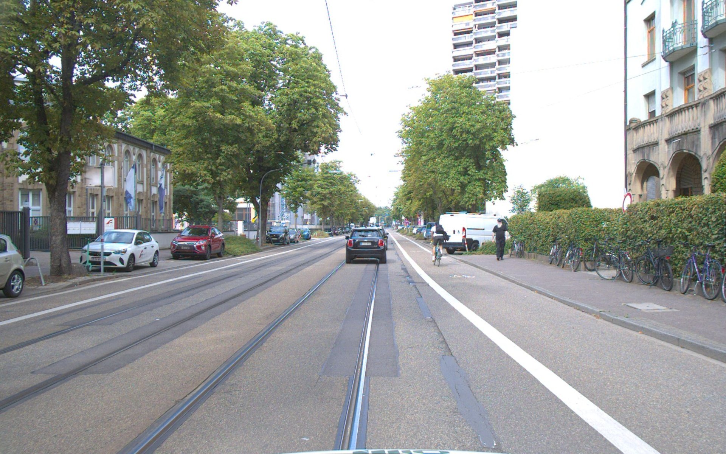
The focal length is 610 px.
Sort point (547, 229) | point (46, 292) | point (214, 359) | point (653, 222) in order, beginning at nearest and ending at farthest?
point (214, 359)
point (653, 222)
point (46, 292)
point (547, 229)

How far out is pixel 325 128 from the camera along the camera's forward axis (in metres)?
42.4

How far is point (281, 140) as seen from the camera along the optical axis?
43.3 metres

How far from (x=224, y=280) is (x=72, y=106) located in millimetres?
6402

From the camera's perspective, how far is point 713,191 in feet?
39.3

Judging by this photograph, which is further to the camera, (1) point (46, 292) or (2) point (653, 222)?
(1) point (46, 292)

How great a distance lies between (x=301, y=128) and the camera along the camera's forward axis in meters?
46.3

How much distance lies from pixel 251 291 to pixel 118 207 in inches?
1348

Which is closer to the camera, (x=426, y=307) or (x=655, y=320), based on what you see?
(x=655, y=320)

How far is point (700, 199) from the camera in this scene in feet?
41.1

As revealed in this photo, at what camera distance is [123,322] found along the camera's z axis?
9.95 m

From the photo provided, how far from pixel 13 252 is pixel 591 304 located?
12.9 m

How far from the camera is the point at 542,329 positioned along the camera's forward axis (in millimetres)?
9174

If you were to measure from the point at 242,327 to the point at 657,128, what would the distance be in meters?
19.6

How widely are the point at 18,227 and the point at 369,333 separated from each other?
19.3 m

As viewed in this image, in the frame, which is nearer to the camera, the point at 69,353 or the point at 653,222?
the point at 69,353

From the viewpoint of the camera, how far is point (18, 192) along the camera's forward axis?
35619 mm

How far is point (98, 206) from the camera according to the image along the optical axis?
42.2 m

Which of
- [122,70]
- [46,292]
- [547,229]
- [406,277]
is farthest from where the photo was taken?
[547,229]

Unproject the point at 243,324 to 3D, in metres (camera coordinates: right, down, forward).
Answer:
(-2.00, 1.53, 9.75)

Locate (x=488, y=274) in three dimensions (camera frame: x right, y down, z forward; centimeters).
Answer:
(392, 161, 2002)

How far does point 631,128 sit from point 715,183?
1271cm

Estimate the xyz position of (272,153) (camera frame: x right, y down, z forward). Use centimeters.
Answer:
(-754, -521, 4776)
